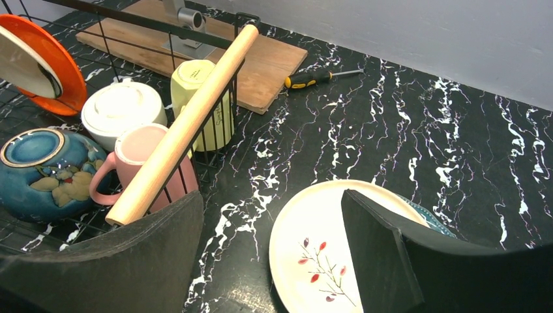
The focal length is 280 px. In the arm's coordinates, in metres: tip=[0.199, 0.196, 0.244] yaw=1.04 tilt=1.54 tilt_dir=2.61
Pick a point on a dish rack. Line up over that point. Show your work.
Dish rack: at (25, 237)
Going straight down, the gripper lands at: (259, 297)
Offset right in the picture ≈ -0.289 m
Offset up in the picture ≈ 0.062 m
Picture right, in the arm's axes = (cos(yaw), sin(yaw)) = (cos(1.04), sin(1.04)) = (0.506, 0.862)
Picture up, in the arm's axes = (-sin(yaw), cos(yaw)) = (-0.862, 0.506)
Move = offset right × picture right + offset up × picture up = -0.289 × (0.506, 0.862) + 0.062 × (-0.862, 0.506) = (-0.200, -0.218) m
New position = tip + move = (0.199, 0.196) + (-0.200, -0.218) = (-0.001, -0.022) m
Length of the move = √((-0.200)² + (-0.218)²) = 0.296 m
Lined up before moving (within 0.02 m)? 0.296 ≥ 0.02, so no
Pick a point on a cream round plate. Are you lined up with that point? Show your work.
Cream round plate: at (310, 257)
Going straight down, the gripper lands at: (259, 297)
Offset right in the picture ≈ 0.057 m
Offset up in the picture ≈ 0.038 m
Picture right, in the arm's axes = (cos(yaw), sin(yaw)) = (cos(1.04), sin(1.04)) = (0.506, 0.862)
Picture up, in the arm's axes = (-sin(yaw), cos(yaw)) = (-0.862, 0.506)
Move = offset right × picture right + offset up × picture up = 0.057 × (0.506, 0.862) + 0.038 × (-0.862, 0.506) = (-0.004, 0.068) m
New position = tip + move = (0.199, 0.196) + (-0.004, 0.068) = (0.195, 0.264) m
Length of the move = √((-0.004)² + 0.068²) = 0.068 m
Lined up (within 0.02 m)? 0.068 ≥ 0.02, so no
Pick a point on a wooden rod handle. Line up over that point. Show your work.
Wooden rod handle: at (129, 208)
Going straight down, the gripper lands at: (259, 297)
Offset right in the picture ≈ -0.087 m
Offset up in the picture ≈ 0.006 m
Picture right, in the arm's axes = (cos(yaw), sin(yaw)) = (cos(1.04), sin(1.04)) = (0.506, 0.862)
Picture up, in the arm's axes = (-sin(yaw), cos(yaw)) = (-0.862, 0.506)
Move = offset right × picture right + offset up × picture up = -0.087 × (0.506, 0.862) + 0.006 × (-0.862, 0.506) = (-0.049, -0.072) m
New position = tip + move = (0.199, 0.196) + (-0.049, -0.072) = (0.150, 0.124) m
Length of the move = √((-0.049)² + (-0.072)²) = 0.087 m
Lined up before moving (within 0.02 m)? 0.087 ≥ 0.02, so no
